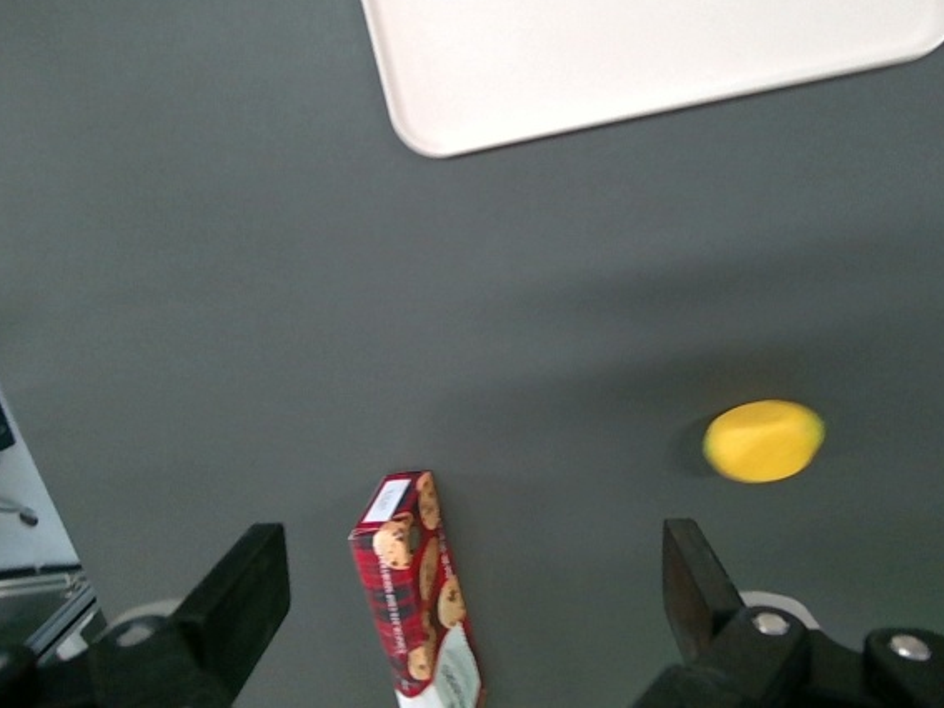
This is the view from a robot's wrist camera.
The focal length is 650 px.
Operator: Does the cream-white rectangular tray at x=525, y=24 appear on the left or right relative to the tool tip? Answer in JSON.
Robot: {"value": "right"}
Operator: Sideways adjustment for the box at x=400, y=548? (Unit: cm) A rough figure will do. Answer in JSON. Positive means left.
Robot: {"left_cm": 7}
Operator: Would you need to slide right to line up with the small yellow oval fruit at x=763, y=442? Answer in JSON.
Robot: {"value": true}
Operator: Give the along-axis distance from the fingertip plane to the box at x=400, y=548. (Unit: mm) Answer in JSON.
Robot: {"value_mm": 283}
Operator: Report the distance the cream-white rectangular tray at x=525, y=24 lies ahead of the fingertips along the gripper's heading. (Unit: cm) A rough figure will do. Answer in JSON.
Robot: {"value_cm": 31}
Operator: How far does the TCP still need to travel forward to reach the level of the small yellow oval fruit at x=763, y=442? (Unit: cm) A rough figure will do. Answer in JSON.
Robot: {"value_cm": 29}
